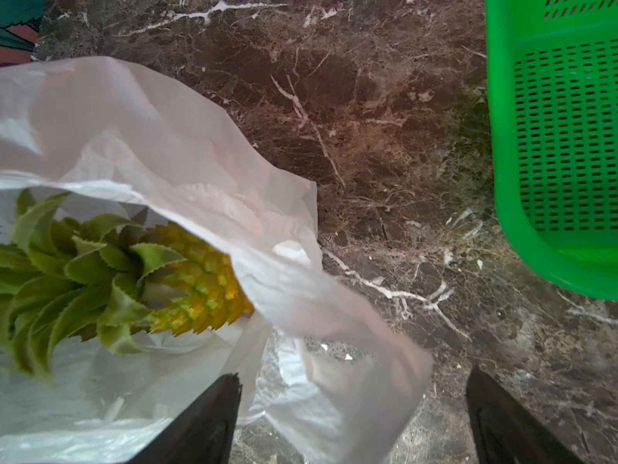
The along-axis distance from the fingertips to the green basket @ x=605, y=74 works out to 22.4 cm.
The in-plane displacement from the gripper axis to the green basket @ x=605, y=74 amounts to 24.2 cm to the right and 10.8 cm up.
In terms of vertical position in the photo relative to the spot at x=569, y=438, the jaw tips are further up.
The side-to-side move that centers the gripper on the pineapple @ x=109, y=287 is 14.9 cm to the left.
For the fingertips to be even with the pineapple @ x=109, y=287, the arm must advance 6.7 cm.
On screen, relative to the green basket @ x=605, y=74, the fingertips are lower.
